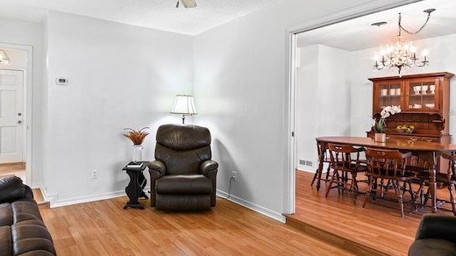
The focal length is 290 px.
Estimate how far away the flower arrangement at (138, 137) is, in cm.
417.6
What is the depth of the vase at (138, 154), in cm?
418.4
